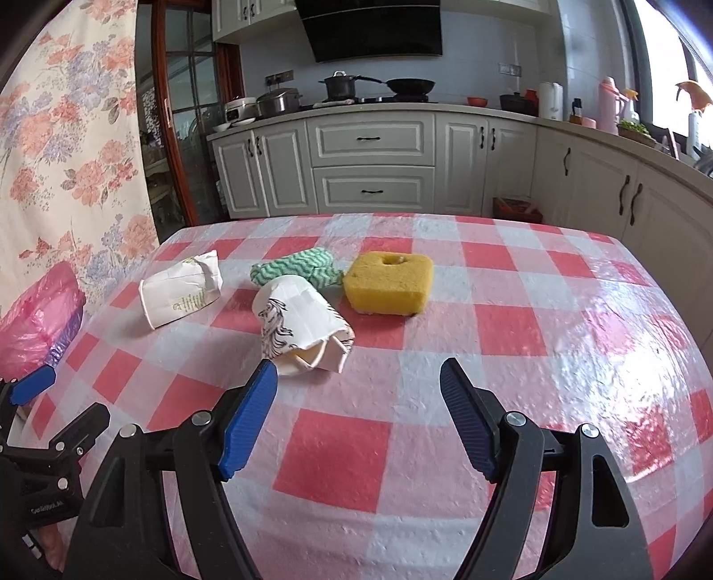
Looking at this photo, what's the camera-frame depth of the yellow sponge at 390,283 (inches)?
7.9in from the camera.
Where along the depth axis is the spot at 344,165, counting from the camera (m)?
It's 1.493m away.
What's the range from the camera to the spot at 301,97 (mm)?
Its depth is about 1685mm.
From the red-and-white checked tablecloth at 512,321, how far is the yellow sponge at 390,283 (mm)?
~107mm
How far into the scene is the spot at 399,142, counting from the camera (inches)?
52.7in or so.
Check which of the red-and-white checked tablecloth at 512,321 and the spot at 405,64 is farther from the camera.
The spot at 405,64, I'd say.
